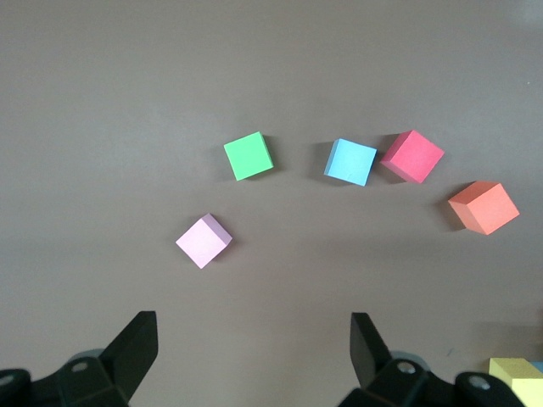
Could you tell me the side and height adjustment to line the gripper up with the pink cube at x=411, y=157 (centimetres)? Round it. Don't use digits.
right twenty-two centimetres, then up eleven centimetres
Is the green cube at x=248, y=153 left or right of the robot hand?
left
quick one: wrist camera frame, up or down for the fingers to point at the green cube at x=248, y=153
up
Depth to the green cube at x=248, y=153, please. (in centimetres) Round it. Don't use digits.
fifty-one centimetres
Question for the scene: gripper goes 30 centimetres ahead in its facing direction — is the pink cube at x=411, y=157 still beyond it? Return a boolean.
true
